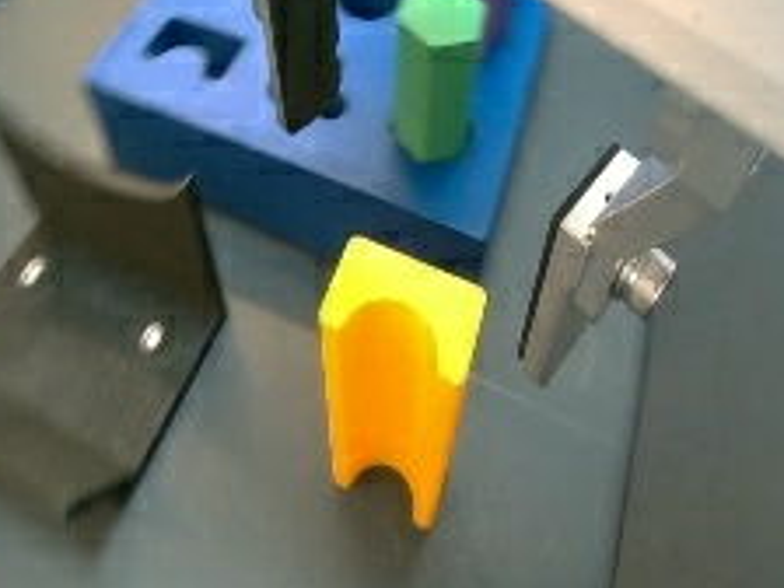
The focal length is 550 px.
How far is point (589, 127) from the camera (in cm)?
36.4
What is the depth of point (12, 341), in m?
0.270
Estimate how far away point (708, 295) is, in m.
0.268
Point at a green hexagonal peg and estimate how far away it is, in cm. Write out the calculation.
Pixel: (439, 71)
Edges: (398, 70), (475, 73)
Span in pixels = √((475 - 398)² + (73 - 70)²) = 77 px
Real span ≈ 3.5 cm
Depth = focal length · real span / span in pixels = 550 · 3.5 / 77 = 25.0 cm
